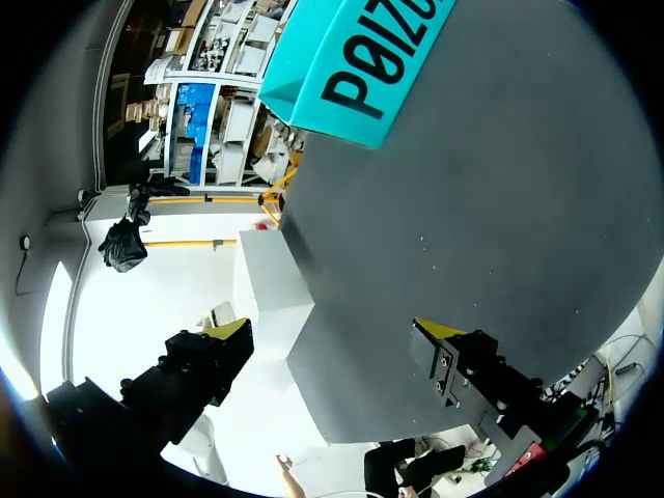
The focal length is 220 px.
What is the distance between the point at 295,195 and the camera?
598 millimetres

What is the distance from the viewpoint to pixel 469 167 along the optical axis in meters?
0.205

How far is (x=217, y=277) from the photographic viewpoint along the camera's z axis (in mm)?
1740

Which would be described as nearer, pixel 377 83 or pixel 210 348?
pixel 210 348

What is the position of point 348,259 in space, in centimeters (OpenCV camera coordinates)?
(2.7, 2.5, 40.7)

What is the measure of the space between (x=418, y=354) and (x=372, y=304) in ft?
0.870

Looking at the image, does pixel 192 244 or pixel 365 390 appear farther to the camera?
pixel 192 244

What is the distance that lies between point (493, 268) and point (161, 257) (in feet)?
7.394

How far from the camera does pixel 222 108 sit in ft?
5.655

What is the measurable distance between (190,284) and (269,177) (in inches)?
59.83

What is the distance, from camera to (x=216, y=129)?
1813 millimetres

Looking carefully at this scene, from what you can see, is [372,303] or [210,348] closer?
[210,348]

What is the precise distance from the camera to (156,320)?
1.216m

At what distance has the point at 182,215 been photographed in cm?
184.2

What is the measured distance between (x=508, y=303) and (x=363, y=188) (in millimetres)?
283

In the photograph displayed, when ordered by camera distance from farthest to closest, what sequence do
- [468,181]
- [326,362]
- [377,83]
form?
[326,362] > [377,83] > [468,181]

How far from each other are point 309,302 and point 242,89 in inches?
83.95

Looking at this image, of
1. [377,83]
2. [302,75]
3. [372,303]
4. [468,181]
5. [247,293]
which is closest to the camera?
[468,181]

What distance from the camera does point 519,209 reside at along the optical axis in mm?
160

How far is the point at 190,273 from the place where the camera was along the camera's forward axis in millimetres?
1638

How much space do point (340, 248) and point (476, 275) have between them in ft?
0.871

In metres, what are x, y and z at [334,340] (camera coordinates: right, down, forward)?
(0.002, 0.210, 0.455)

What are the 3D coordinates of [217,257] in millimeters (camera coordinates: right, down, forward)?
(-1104, 111, 1878)
